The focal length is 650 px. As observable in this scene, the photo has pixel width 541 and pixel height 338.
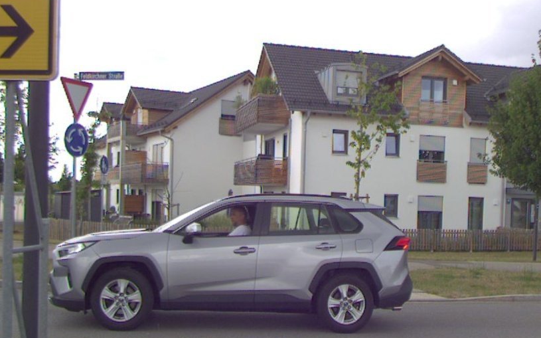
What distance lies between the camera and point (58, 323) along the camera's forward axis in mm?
7604

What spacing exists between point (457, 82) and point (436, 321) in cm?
2622

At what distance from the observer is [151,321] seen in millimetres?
7809

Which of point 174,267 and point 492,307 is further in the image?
point 492,307

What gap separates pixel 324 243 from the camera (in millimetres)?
8005

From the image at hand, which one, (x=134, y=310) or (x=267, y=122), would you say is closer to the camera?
(x=134, y=310)

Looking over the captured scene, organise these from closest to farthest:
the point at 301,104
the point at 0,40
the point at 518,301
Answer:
the point at 0,40 < the point at 518,301 < the point at 301,104

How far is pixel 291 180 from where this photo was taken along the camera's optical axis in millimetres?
31882

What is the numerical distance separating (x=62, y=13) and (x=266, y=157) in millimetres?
29269

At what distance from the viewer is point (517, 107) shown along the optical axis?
18.1 metres

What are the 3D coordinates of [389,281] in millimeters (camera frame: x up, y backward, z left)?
(-1357, -8060, -1486)

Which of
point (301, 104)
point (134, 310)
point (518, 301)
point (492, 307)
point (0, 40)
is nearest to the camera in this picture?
point (0, 40)

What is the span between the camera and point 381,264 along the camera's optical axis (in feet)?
26.5

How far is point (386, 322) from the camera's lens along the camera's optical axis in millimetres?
8336

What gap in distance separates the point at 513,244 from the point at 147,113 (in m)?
26.6

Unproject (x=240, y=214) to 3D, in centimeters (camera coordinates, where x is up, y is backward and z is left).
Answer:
(-56, -835, 38)

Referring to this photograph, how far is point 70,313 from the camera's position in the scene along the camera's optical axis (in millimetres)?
8278

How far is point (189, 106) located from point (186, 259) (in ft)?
113

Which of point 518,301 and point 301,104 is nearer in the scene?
point 518,301

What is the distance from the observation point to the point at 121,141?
1776 inches

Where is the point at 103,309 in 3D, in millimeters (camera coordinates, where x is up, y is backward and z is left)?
(-1583, -7651, 1962)

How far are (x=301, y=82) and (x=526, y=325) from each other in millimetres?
24512

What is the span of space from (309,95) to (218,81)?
13361 millimetres
